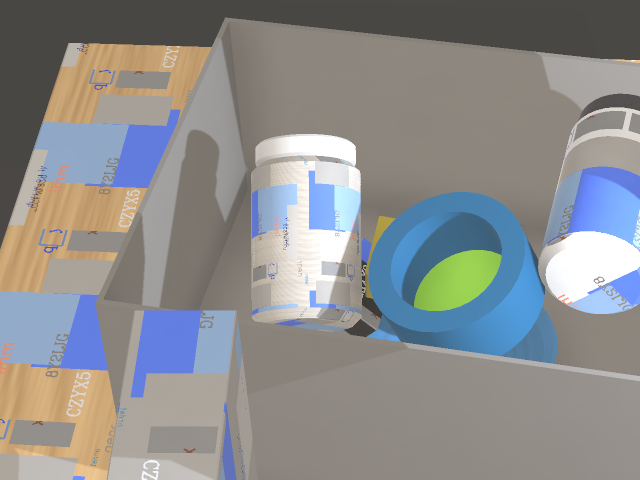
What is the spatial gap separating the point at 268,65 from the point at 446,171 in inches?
6.22

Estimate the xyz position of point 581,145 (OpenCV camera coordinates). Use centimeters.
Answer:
(17.5, -6.3, 140.8)

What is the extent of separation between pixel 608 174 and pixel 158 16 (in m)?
1.993

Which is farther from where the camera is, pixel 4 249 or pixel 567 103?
pixel 4 249

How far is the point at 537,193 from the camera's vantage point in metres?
1.583

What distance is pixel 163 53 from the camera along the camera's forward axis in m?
1.794

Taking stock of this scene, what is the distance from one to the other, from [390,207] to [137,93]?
26.1 centimetres

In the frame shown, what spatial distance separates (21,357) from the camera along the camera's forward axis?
5.067ft

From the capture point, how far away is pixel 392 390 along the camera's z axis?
1.325 metres

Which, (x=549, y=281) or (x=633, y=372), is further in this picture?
(x=633, y=372)

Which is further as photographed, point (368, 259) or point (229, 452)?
point (368, 259)

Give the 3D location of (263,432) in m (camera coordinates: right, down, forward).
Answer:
(-0.037, 0.127, 1.386)

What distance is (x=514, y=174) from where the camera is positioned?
157.6 centimetres

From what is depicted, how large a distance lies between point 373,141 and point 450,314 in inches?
10.97

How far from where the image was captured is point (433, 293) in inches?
58.04

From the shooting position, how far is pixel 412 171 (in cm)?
160.0

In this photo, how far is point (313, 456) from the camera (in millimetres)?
1390

